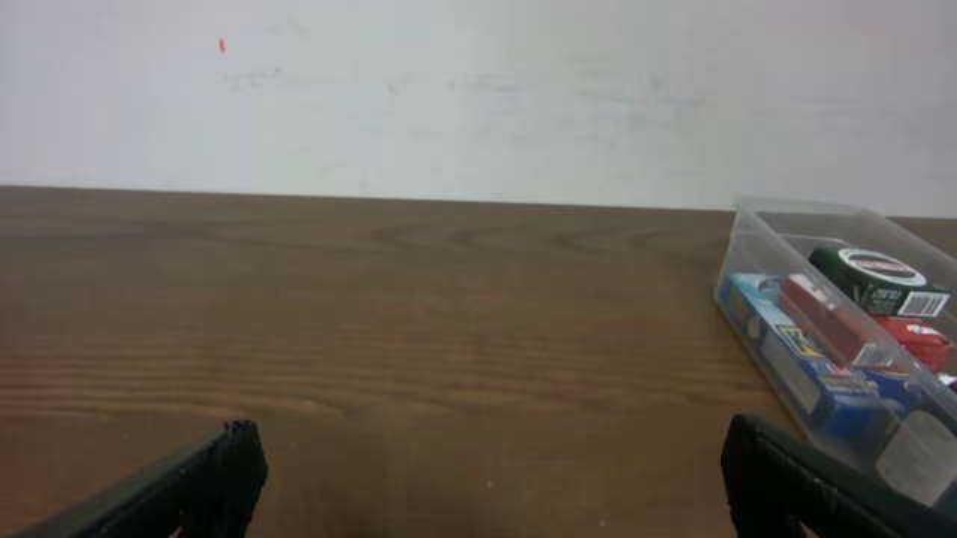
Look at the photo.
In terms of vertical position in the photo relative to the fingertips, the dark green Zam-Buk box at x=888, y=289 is further up.
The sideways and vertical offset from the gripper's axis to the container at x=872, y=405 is 250 millimetres to the right and 139 millimetres down.
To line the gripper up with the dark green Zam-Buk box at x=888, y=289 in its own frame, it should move 283 millimetres to the right and 86 millimetres down.
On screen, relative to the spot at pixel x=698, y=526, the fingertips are higher.
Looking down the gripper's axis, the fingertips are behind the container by 166 millimetres.
